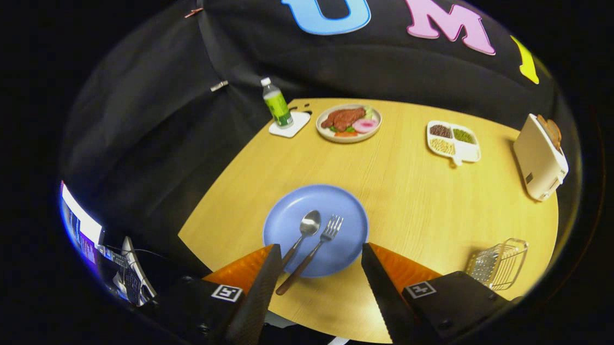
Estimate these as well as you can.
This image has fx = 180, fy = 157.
| the blue plate located at x=285, y=221 z distance from camera | 358 mm. |
| the surface at x=423, y=182 z distance from camera | 326 mm. |
| the surface at x=401, y=237 z distance from camera | 268 mm. |
| the surface at x=256, y=155 z distance from camera | 580 mm. |
| the surface at x=438, y=225 z distance from camera | 253 mm. |
